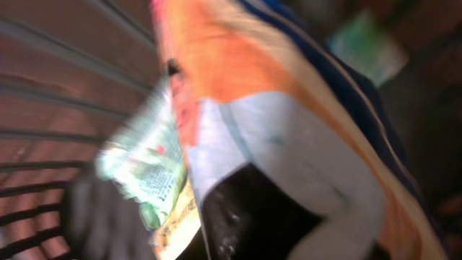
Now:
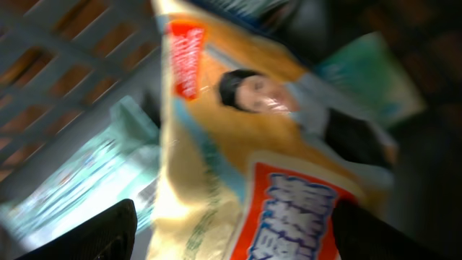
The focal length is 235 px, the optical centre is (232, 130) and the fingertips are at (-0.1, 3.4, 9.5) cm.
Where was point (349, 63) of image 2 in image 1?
[352, 40]
